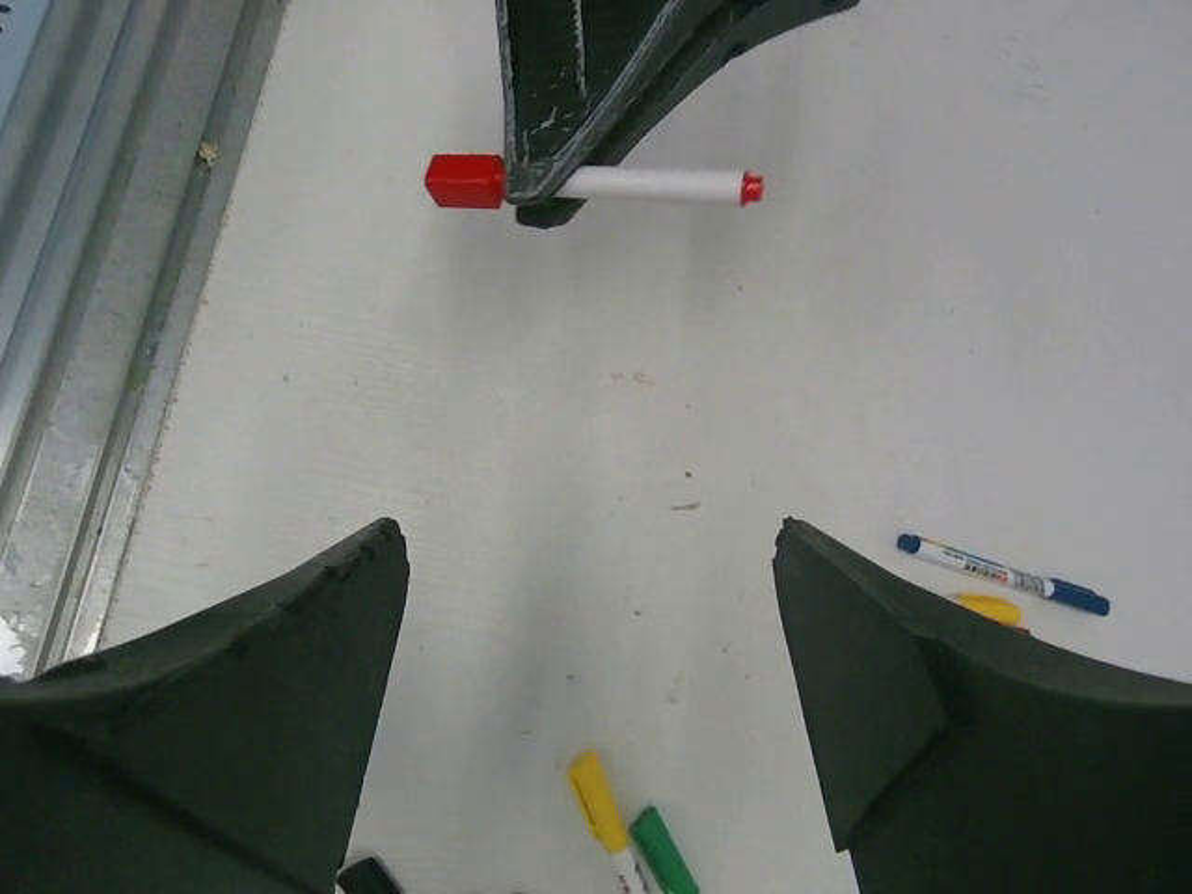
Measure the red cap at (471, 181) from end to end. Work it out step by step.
True span ~ 2.5 cm
Opposite edges: (425, 181), (503, 181)
Span in pixels = 503 - 425 = 78 px
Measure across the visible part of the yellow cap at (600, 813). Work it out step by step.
True span ~ 4.2 cm
Opposite edges: (579, 754), (615, 852)
Span in pixels = sqrt((615 - 579)**2 + (852 - 754)**2) = 104 px
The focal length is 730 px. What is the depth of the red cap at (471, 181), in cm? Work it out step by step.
Distance from the camera = focal length * true span / span in pixels = 730 * 2.5 / 78 = 23.4 cm
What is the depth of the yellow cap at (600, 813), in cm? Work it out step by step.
Distance from the camera = focal length * true span / span in pixels = 730 * 4.2 / 104 = 29.5 cm
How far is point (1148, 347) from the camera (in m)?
0.486
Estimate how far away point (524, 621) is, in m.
0.321
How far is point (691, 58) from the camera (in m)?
0.211
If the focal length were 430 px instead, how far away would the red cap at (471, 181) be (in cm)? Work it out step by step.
Distance from the camera = focal length * true span / span in pixels = 430 * 2.5 / 78 = 13.8 cm
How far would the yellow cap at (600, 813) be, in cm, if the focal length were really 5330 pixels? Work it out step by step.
Distance from the camera = focal length * true span / span in pixels = 5330 * 4.2 / 104 = 215.2 cm
